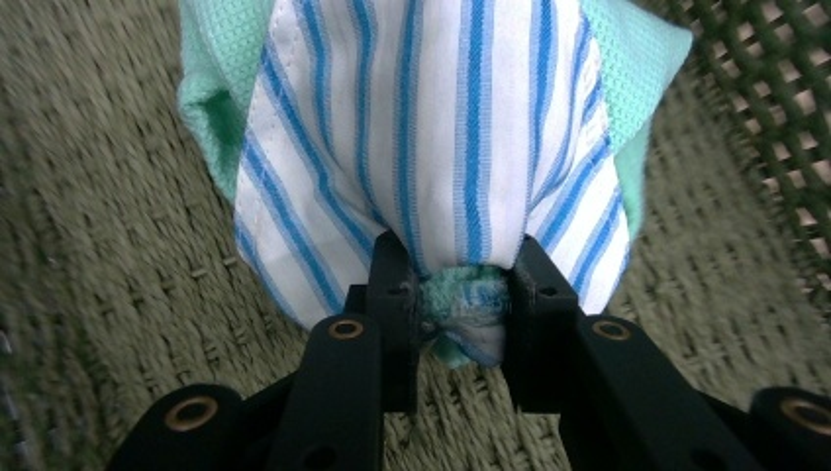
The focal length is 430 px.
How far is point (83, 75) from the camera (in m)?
0.153
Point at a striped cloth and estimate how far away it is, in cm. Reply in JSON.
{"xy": [428, 130], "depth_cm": 7.9}
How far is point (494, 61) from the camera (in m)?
0.077
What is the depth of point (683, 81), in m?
0.176
